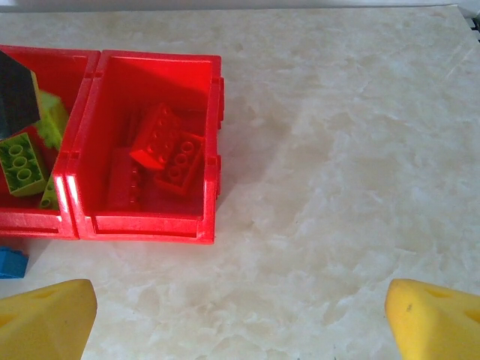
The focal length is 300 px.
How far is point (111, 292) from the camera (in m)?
0.270
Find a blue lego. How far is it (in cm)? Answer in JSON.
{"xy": [11, 262], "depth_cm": 25.8}
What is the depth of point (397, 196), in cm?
32.7
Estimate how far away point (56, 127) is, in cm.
29.8
